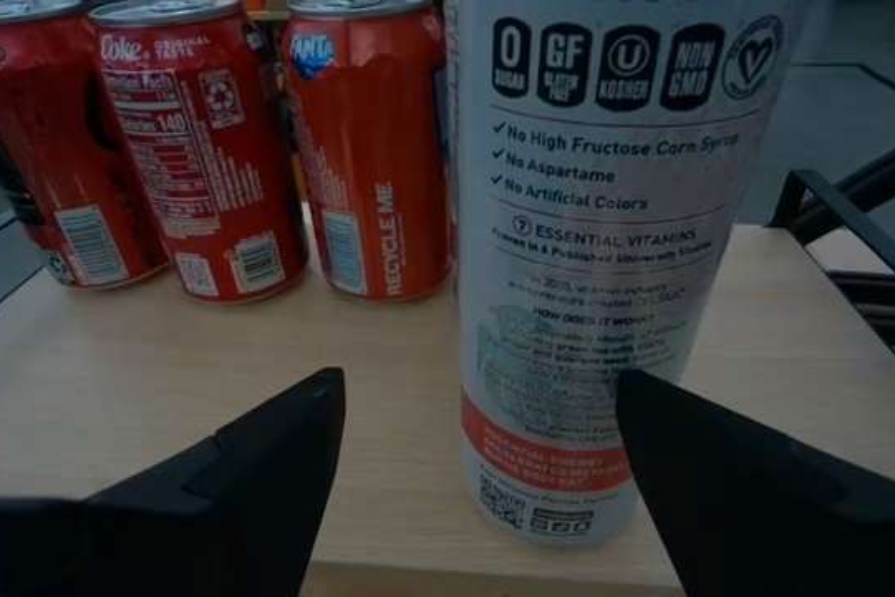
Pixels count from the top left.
1. I'm teleoperating. How do I nudge the gripper in its own frame to get to the can at (188, 68)? In mm, please. No need to be exact.
98 mm left, then 69 mm up, then 107 mm forward.
2. From the wrist camera view, how far is the canned beverage at (19, 77) from the fingertips? In mm, please. No need to be exact.
221 mm.
